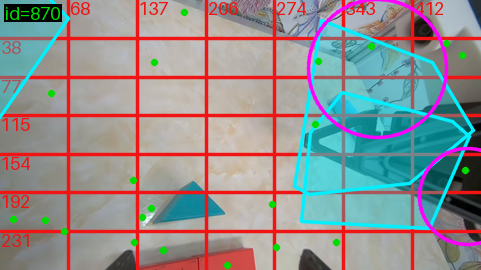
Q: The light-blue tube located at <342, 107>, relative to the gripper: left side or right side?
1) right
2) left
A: 1
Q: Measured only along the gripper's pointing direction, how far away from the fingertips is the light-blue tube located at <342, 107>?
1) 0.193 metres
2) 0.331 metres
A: 2
